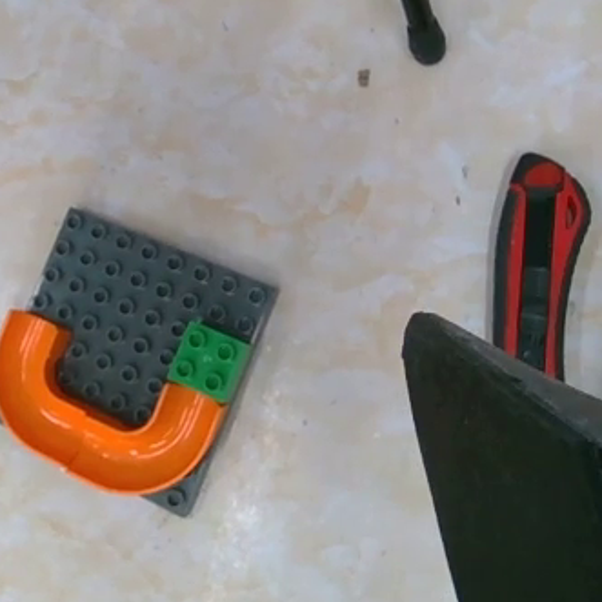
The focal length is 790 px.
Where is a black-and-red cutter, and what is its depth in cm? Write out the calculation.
Pixel: (542, 226)
Edges: (495, 258), (572, 270)
Size in the image = sqrt((572 - 495)^2 + (270 - 258)^2) = 78 px
True size ≈ 3.5 cm
Distance = focal length * true size / size in the image = 790 * 3.5 / 78 = 35.4 cm
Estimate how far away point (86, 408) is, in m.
0.413
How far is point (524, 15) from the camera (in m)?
0.415
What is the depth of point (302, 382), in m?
0.409
